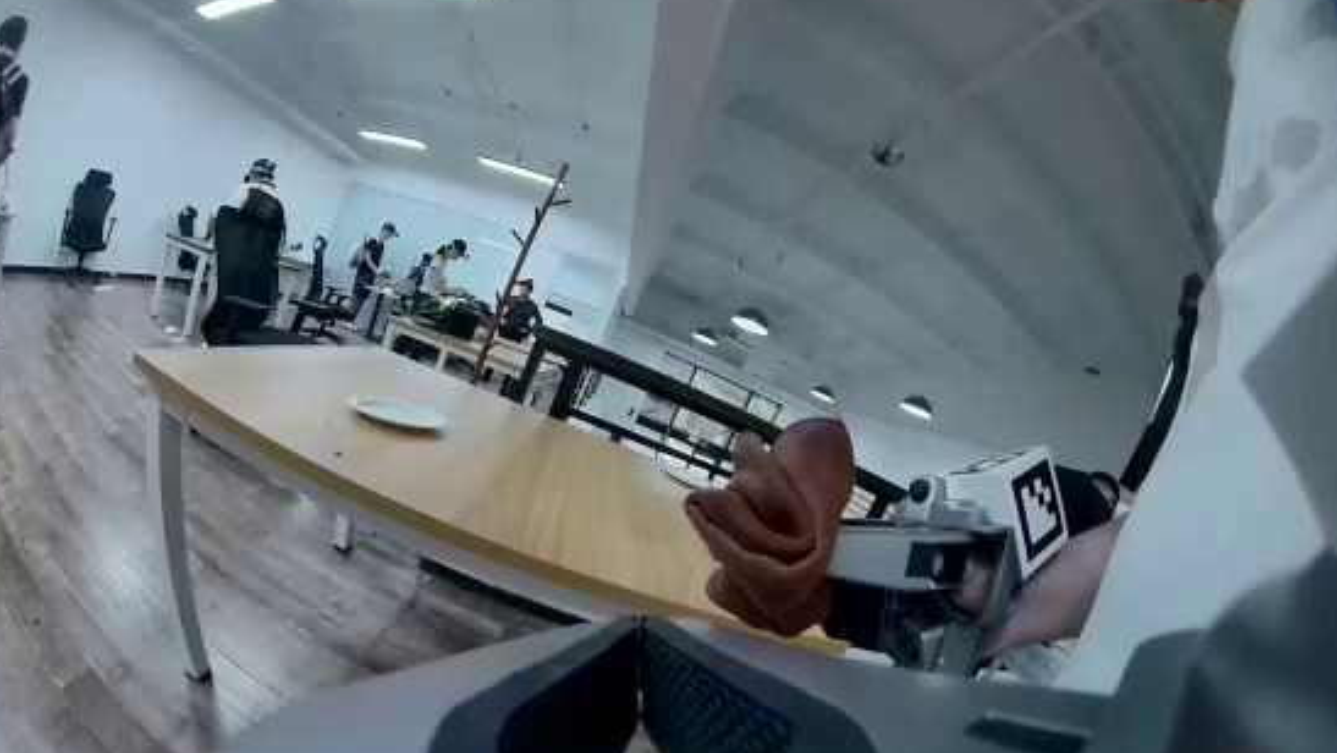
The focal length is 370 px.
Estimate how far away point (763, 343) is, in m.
6.608
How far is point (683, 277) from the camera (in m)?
5.931
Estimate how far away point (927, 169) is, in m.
2.360
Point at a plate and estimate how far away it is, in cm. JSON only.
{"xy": [394, 414], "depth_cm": 58.9}
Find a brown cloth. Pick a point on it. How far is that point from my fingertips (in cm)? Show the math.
Where the fingertips would meet: at (656, 601), depth ≈ 11.0 cm
Brown cloth: at (768, 531), depth ≈ 15.7 cm
Ahead = object depth - fingertip depth = 15.7 - 11.0 = 4.7 cm
Right of the fingertips ≈ 5.4 cm
Down from the fingertips ≈ -0.9 cm
Total distance = √(ahead² + right² + down²) = √(4.7² + 5.4² + (-0.9)²) = 7.2 cm
